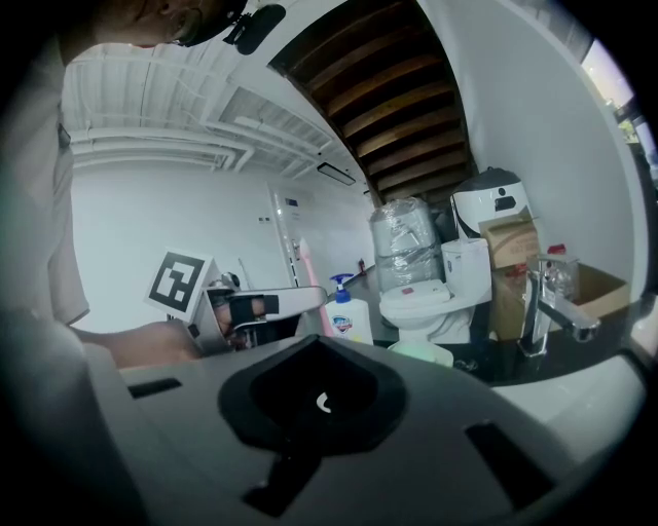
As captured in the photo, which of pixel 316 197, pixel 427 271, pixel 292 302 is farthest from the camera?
pixel 316 197

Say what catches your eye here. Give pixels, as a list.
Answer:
- toothbrush (312, 278)

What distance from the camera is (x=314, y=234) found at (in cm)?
276.7

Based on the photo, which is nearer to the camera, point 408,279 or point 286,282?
point 408,279

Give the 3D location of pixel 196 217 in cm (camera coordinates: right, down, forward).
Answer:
(-143.7, -50.7, 142.4)

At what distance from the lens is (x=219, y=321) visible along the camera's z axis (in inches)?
4.95

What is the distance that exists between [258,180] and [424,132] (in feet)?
7.305

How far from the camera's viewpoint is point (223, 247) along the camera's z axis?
1634mm

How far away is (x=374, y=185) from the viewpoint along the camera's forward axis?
1897mm

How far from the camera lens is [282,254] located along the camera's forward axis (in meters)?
2.239

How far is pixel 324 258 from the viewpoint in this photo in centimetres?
287.6

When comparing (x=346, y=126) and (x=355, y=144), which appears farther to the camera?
(x=355, y=144)

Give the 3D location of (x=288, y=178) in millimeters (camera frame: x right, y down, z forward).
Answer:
(-642, -1483, 2512)

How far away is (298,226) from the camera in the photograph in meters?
2.532

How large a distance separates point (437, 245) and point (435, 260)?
12.3 centimetres

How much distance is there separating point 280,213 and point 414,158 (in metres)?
1.962

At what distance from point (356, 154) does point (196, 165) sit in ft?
6.370

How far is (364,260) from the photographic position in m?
3.965
